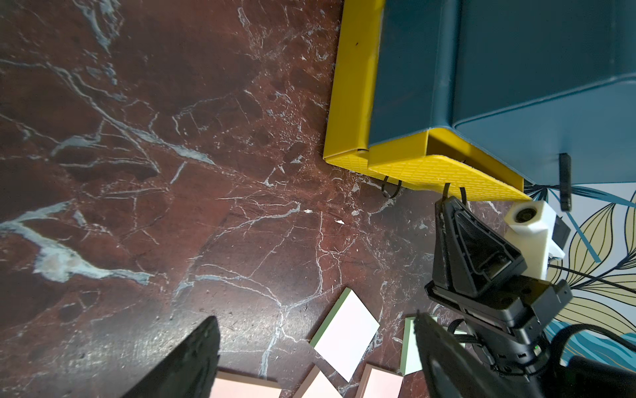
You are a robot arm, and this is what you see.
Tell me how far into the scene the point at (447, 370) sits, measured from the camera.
It's 72 millimetres away.
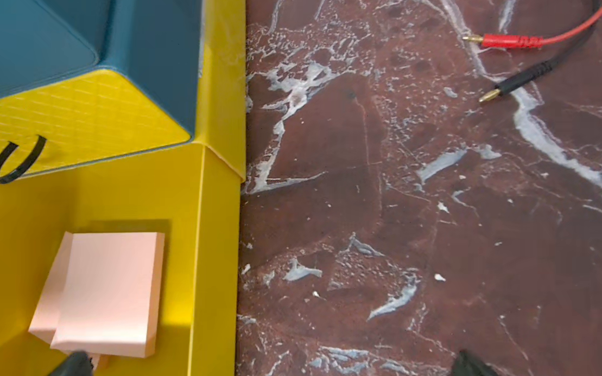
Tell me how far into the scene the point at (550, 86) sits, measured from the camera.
It's 244 millimetres away.
